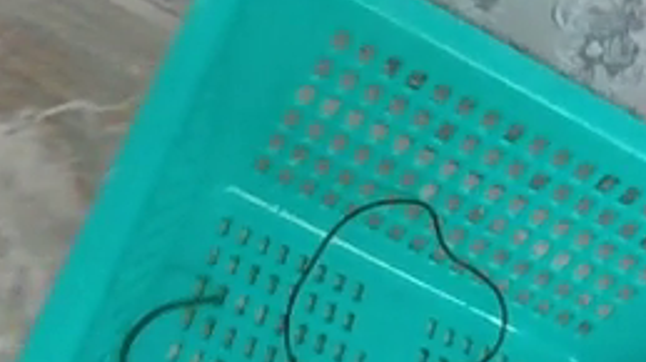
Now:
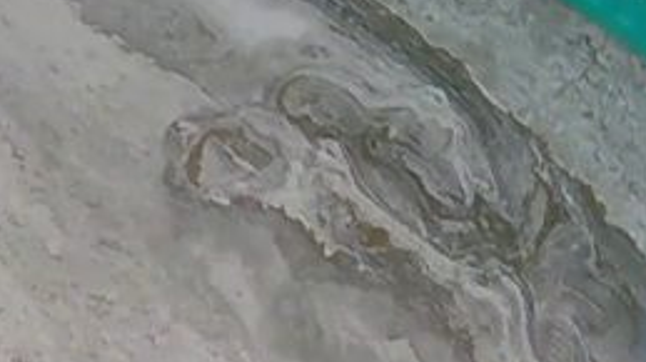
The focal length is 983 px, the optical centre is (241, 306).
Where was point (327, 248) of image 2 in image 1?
out of view
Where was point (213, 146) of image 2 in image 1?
out of view
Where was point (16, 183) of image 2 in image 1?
out of view
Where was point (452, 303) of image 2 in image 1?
out of view
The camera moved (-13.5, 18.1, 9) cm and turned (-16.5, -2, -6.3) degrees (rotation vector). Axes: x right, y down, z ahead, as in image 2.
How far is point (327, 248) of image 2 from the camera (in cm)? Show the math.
Match in image 1: out of view, so can't triangulate
Depth by eye ≈ 22.2 cm
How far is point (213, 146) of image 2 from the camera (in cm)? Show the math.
Match in image 1: out of view, so can't triangulate
Depth by eye ≈ 21.5 cm
